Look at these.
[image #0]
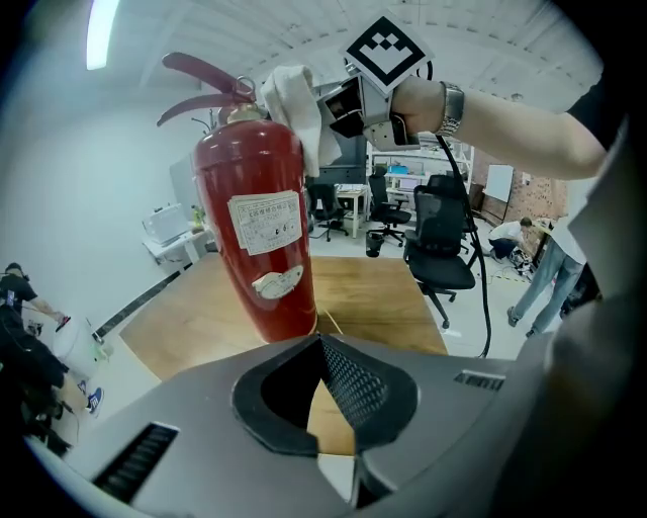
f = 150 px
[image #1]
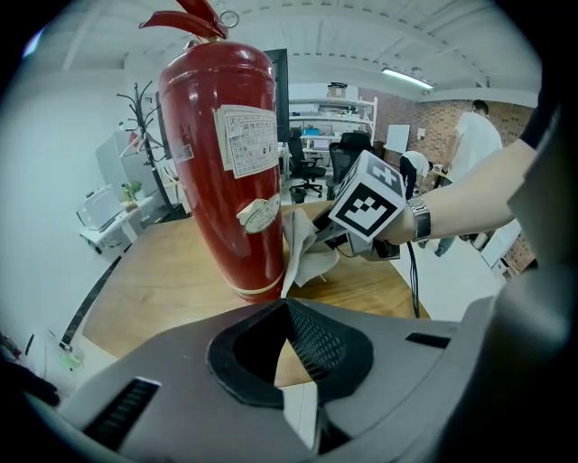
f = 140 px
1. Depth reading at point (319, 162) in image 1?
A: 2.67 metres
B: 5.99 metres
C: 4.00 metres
A: 2.67 metres
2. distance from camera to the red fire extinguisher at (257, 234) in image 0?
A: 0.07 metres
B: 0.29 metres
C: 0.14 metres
C: 0.14 metres
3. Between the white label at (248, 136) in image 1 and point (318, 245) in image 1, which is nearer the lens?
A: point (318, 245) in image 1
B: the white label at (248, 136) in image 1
B: the white label at (248, 136) in image 1
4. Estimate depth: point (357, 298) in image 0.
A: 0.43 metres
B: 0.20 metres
A: 0.43 metres
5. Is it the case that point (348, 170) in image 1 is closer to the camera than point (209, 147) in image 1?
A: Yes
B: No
B: No
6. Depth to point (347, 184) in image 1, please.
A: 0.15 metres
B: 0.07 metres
A: 0.15 metres
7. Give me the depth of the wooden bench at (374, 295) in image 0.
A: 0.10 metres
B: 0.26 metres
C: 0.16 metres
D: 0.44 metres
D: 0.44 metres
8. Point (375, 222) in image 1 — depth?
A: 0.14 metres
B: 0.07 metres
A: 0.14 metres
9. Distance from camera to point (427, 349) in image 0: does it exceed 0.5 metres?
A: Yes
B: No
B: No
